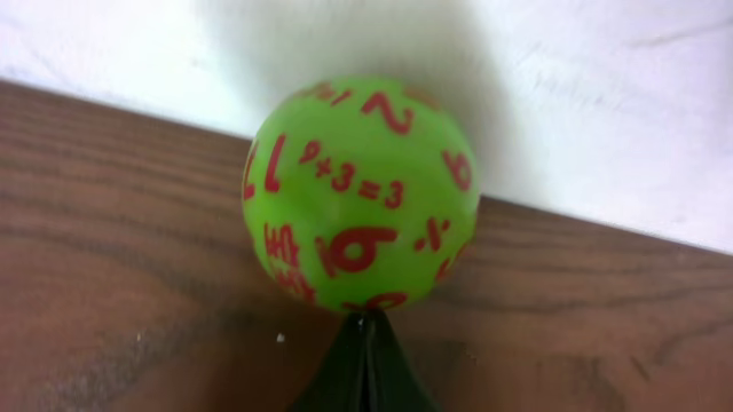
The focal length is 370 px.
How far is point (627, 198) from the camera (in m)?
0.18
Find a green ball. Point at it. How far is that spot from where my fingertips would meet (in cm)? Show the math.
Where the fingertips would meet: pixel (362, 340), depth ≈ 9.5 cm
Green ball: pixel (360, 204), depth ≈ 7.9 cm
Ahead = object depth - fingertip depth = 7.9 - 9.5 = -1.6 cm
Right of the fingertips ≈ 0.0 cm
Down from the fingertips ≈ -3.5 cm
Total distance = sqrt(ahead^2 + right^2 + down^2) = sqrt((-1.6)^2 + 0.0^2 + (-3.5)^2) = 3.8 cm
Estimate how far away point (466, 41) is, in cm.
11.1
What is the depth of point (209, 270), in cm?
12.8
